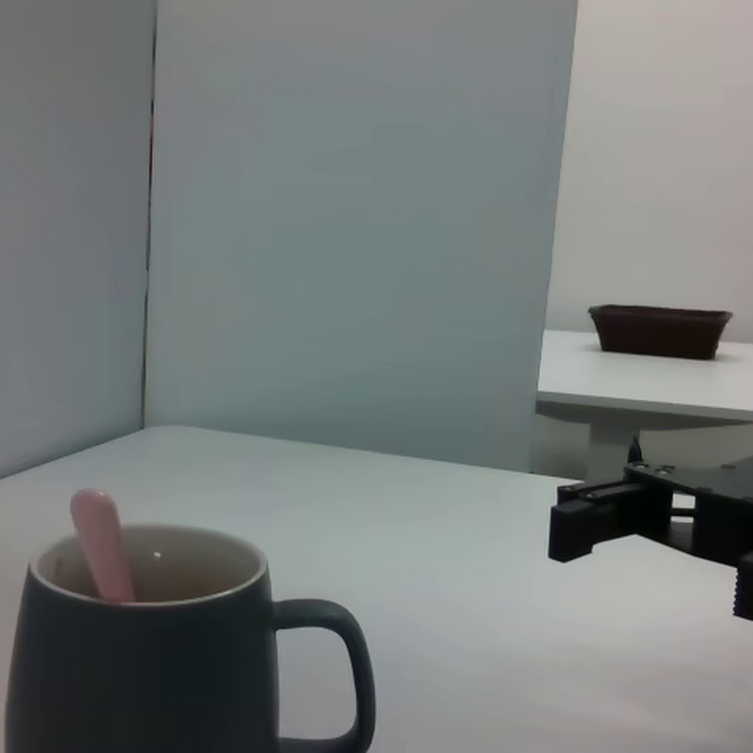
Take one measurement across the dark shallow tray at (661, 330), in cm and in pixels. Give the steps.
Real size ≈ 24.4 cm
Opposite edges: (595, 327), (720, 336)
Apparent size = √((720 - 595)² + (336 - 327)²) = 125 px
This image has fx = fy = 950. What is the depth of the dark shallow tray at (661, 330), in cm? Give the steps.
Distance from the camera = focal length · real size / apparent size = 950 · 24.4 / 125 = 185.4 cm
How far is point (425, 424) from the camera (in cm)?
91.5
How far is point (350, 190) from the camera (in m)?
0.891
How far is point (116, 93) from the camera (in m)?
0.827
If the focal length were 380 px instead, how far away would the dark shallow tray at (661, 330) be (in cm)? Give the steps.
Distance from the camera = focal length · real size / apparent size = 380 · 24.4 / 125 = 74.2 cm
